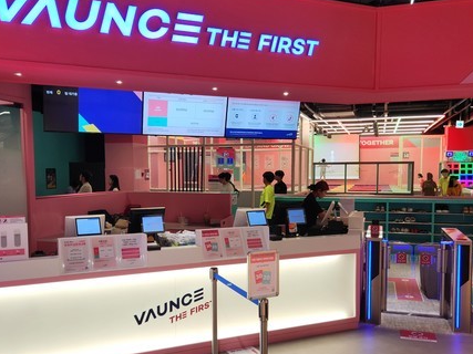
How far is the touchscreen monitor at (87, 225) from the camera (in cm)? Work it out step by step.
Edge pixels: (74, 225), (103, 225)
Actual size ≈ 27.4 cm
Size in pixels = 103 − 74 = 29 px
Focal length ≈ 440 px
Depth = focal length × actual size / size in pixels = 440 × 27.4 / 29 = 415.7 cm
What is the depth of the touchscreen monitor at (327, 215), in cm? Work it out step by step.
Edge pixels: (335, 202), (318, 224)
Actual size ≈ 31.9 cm
Size in pixels = √((335 − 318)² + (224 − 202)²) = 28 px
Depth = focal length × actual size / size in pixels = 440 × 31.9 / 28 = 501.3 cm
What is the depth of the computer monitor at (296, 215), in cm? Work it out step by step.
Edge pixels: (287, 216), (305, 216)
Actual size ≈ 19.9 cm
Size in pixels = 305 − 287 = 18 px
Depth = focal length × actual size / size in pixels = 440 × 19.9 / 18 = 486.4 cm
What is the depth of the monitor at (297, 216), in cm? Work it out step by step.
Edge pixels: (287, 216), (305, 216)
Actual size ≈ 19.9 cm
Size in pixels = 305 − 287 = 18 px
Depth = focal length × actual size / size in pixels = 440 × 19.9 / 18 = 486.4 cm
